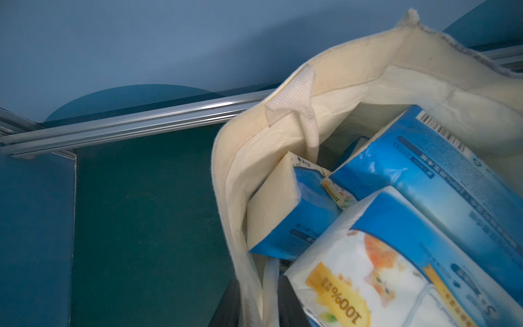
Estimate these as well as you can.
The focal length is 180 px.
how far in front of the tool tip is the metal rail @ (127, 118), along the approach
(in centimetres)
30.0 centimetres
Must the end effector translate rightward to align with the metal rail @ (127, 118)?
no
